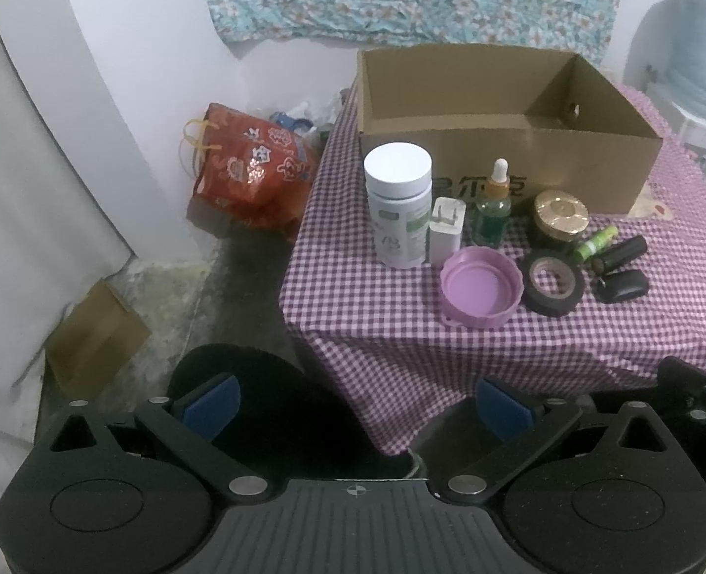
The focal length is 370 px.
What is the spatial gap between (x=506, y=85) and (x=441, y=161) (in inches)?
9.24

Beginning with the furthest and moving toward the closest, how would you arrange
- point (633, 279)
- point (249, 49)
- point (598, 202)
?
point (249, 49) → point (598, 202) → point (633, 279)

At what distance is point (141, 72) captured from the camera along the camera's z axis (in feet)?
1.994

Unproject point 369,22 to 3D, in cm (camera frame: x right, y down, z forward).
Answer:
(4.2, -74.6, 85.7)

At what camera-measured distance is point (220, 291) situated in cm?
92.3

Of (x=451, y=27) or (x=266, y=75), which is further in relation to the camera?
(x=266, y=75)

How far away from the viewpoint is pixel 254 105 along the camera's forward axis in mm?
1137

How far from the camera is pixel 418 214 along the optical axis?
0.267m

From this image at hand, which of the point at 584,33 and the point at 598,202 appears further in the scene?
the point at 584,33

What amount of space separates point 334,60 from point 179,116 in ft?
1.664

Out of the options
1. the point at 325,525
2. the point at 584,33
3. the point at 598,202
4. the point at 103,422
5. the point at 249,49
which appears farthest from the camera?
the point at 249,49

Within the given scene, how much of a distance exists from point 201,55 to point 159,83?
0.700 feet

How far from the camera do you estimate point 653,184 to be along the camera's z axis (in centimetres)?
34.4

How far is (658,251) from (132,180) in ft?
3.188

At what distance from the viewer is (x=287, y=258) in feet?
3.143

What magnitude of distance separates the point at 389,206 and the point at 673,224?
0.349 m

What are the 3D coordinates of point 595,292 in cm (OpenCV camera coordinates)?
(21.5, 0.4, 28.0)

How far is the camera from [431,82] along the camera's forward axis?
412mm

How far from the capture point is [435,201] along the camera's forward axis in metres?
0.322

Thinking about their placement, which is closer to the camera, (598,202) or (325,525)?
(325,525)

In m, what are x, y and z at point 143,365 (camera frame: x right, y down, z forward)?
(-0.534, 0.197, 0.824)

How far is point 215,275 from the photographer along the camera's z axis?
3.128ft

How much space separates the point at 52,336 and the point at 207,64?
34.19 inches
